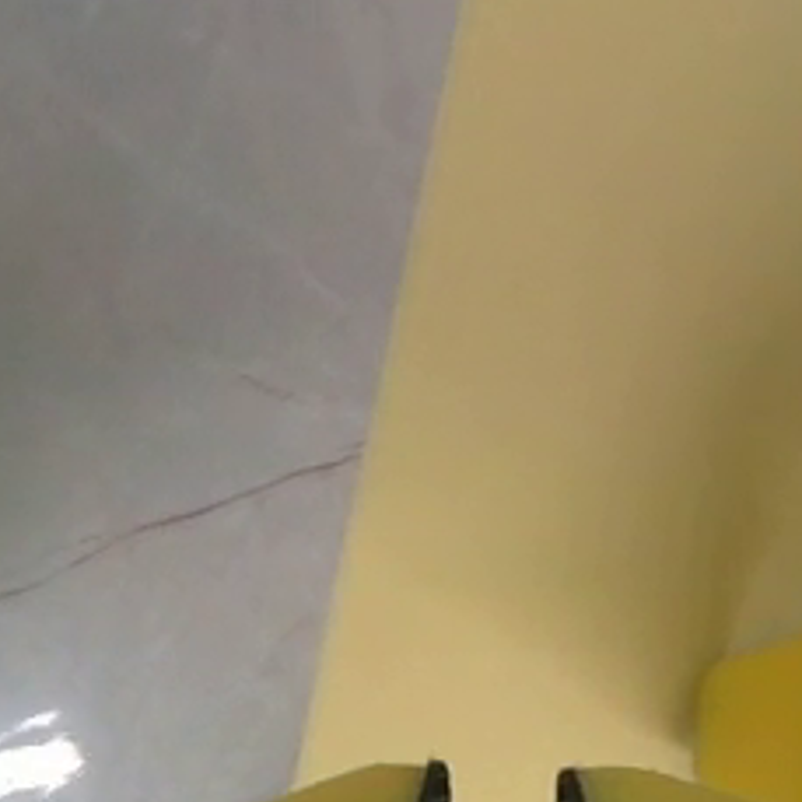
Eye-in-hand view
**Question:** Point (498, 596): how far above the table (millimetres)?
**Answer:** 0 mm

